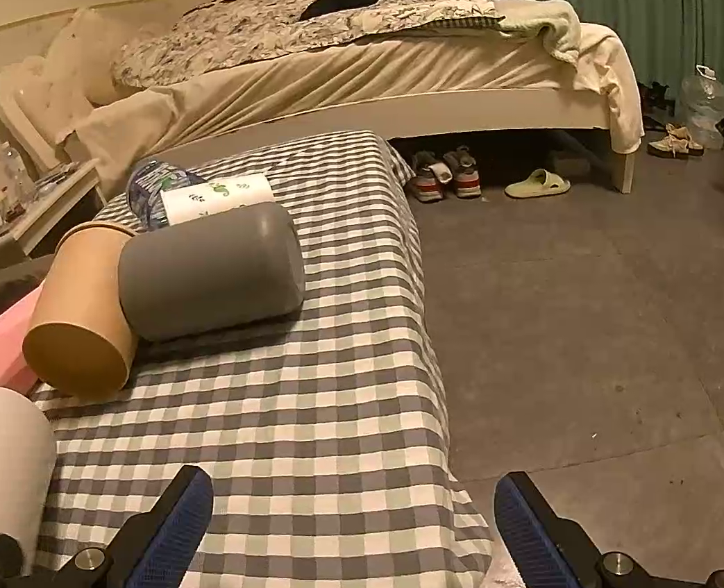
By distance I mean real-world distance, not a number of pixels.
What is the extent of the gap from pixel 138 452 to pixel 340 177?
1.014ft

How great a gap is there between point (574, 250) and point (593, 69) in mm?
615

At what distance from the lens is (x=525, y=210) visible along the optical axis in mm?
1298

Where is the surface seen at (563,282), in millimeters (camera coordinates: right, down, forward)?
(509, -43, 1005)

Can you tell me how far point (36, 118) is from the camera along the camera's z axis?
111.5 centimetres

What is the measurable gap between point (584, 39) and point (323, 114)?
852mm

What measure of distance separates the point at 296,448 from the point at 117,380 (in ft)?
0.42

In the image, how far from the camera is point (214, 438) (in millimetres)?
195

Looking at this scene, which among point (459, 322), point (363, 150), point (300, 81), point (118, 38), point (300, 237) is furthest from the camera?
point (118, 38)

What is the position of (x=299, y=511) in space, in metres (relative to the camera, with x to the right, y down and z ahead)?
(-0.026, 0.089, 0.159)

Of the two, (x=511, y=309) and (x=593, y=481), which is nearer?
(x=593, y=481)

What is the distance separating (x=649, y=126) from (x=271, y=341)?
259.1 cm

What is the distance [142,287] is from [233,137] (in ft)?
3.77

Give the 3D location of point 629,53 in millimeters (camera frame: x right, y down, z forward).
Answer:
(1855, -1786, 2229)

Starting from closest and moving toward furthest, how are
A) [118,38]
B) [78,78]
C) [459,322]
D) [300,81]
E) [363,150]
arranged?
1. [363,150]
2. [459,322]
3. [300,81]
4. [78,78]
5. [118,38]

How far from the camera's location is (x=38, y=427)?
169 millimetres

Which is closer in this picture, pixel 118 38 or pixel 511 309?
pixel 511 309

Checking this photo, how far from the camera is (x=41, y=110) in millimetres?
1135

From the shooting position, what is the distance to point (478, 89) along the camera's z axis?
45.20 inches

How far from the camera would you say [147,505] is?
0.554ft

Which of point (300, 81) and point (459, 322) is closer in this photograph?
point (459, 322)

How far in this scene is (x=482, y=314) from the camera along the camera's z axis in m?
0.96

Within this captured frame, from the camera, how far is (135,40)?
1.35 meters
